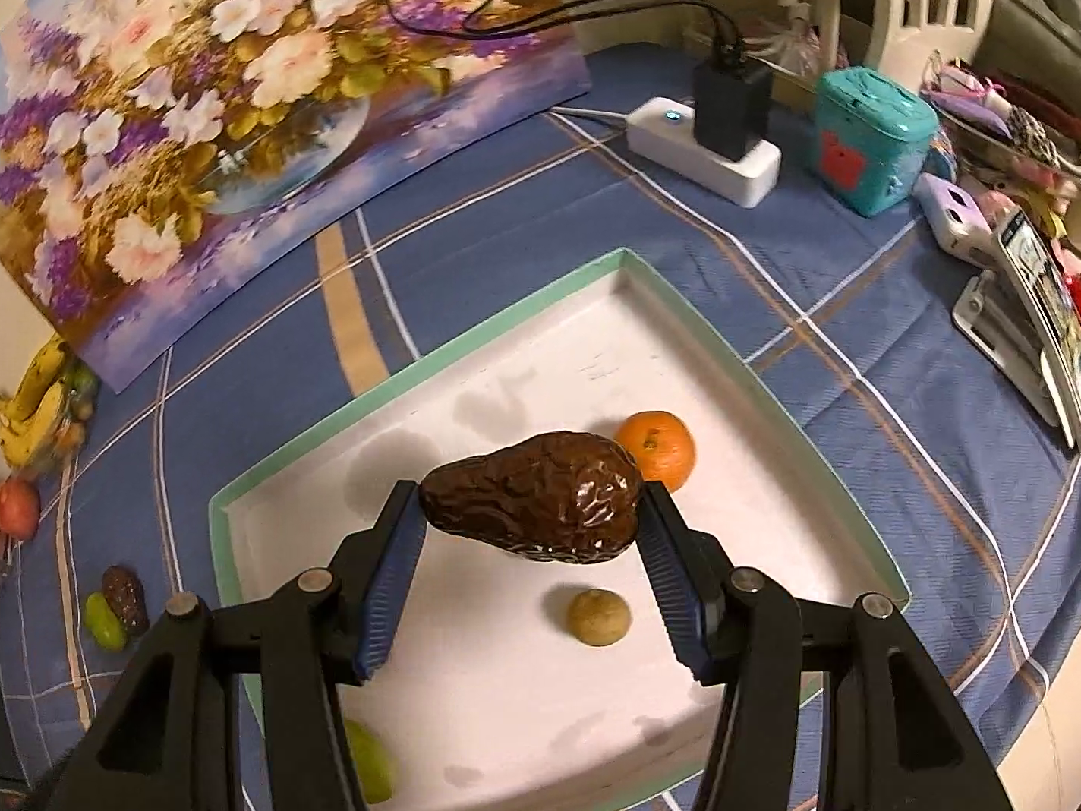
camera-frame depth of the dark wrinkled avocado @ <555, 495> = 0.102 metres
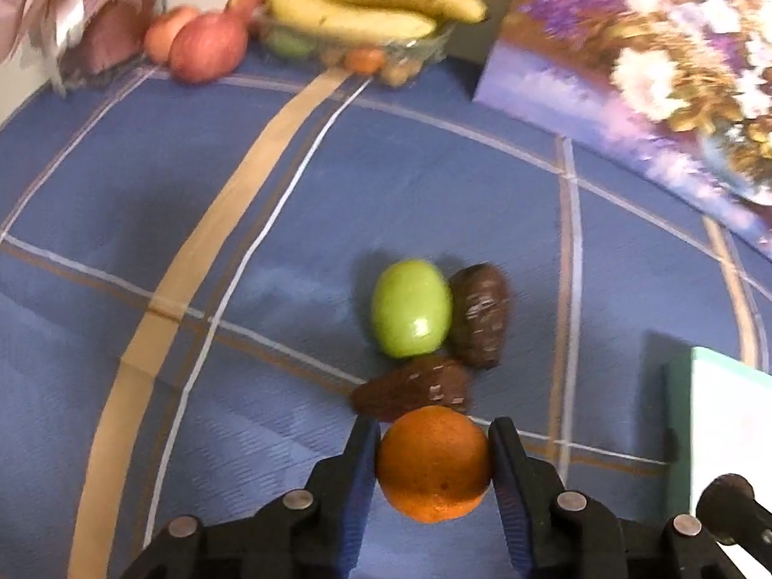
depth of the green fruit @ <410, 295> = 0.185 metres
